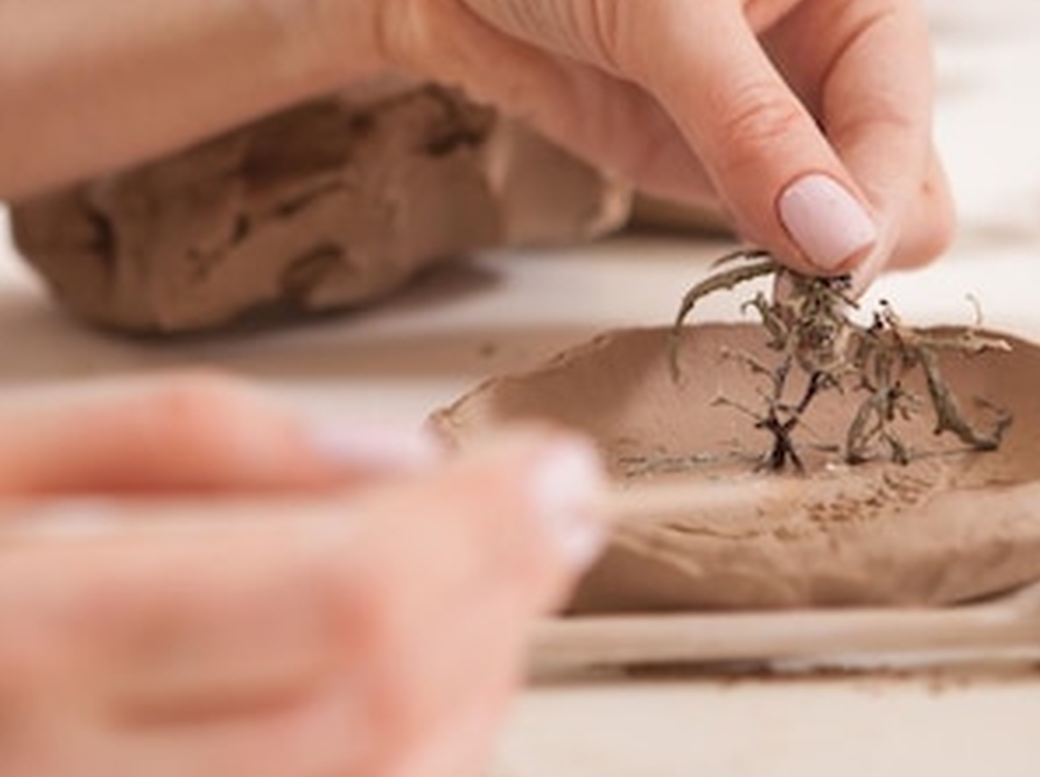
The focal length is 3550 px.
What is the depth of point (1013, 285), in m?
0.677
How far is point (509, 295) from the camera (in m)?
0.682
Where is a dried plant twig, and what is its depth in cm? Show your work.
Location: (842, 365)
Edge pixels: (691, 288), (999, 442)
Span in pixels = √((999 - 691)² + (442 - 288)²) = 344 px
Physical span ≈ 5.7 cm
Distance from the camera = focal length · physical span / span in pixels = 3550 · 5.7 / 344 = 58.8 cm
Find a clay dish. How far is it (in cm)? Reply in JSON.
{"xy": [835, 505], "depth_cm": 56.1}
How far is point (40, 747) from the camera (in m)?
0.425
